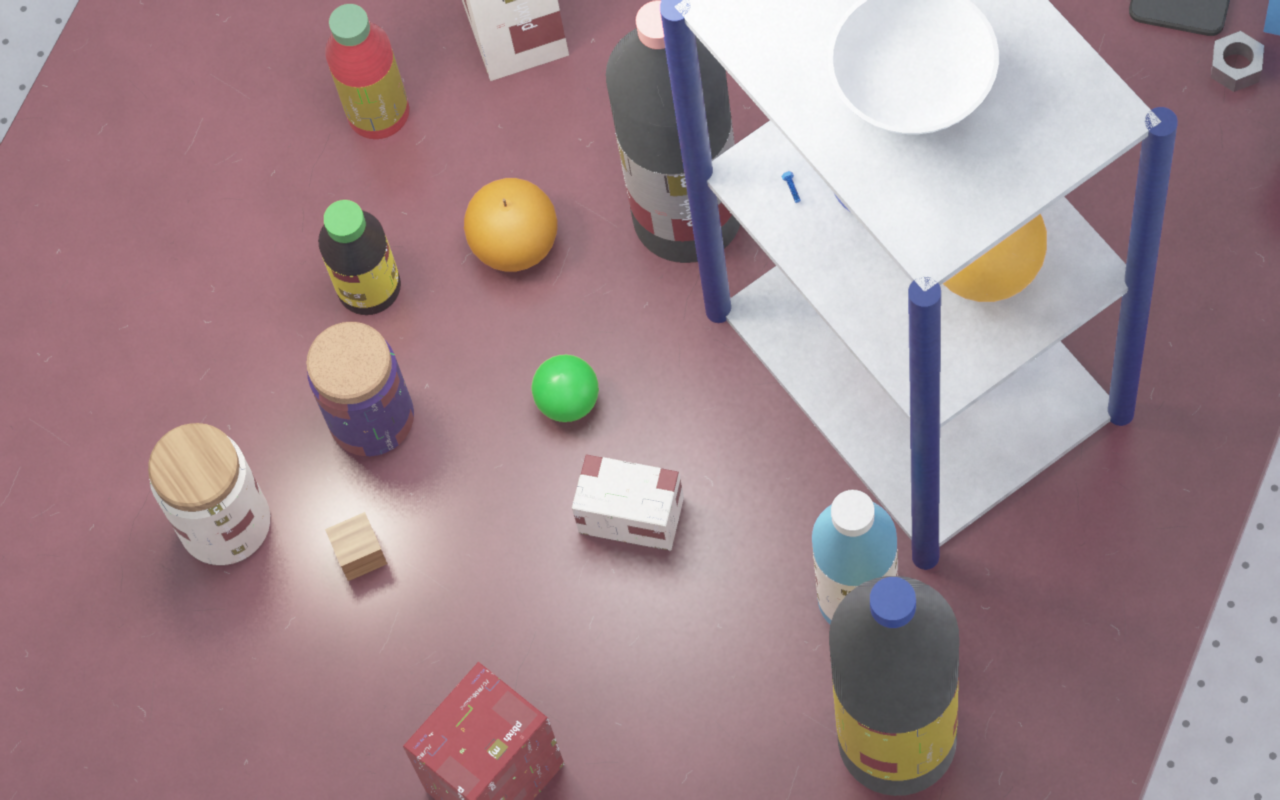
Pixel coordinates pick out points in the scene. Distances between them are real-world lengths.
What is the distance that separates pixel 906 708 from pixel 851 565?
15.2 cm

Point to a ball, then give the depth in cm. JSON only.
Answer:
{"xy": [565, 388], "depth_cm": 249.4}

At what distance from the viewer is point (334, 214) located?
248.6cm

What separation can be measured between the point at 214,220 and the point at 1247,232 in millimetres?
822

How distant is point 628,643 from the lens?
96.95 inches

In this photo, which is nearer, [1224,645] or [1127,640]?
[1127,640]

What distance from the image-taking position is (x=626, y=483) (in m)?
2.455

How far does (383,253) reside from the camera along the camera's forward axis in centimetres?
252.1

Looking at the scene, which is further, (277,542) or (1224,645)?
(1224,645)

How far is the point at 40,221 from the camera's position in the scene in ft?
8.674

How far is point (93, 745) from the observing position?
2466 millimetres

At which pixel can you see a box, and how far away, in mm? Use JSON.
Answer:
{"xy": [628, 502], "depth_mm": 2449}

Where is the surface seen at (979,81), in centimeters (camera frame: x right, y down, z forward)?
(21.5, -20.2, 206.7)

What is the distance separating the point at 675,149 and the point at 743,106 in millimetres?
242

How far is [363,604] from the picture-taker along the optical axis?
249.2cm

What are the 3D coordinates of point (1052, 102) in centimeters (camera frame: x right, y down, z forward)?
(26.2, -18.9, 207.4)

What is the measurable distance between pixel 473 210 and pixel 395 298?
0.100 meters

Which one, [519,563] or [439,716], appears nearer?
[439,716]

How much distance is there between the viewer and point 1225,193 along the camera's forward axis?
2.567m
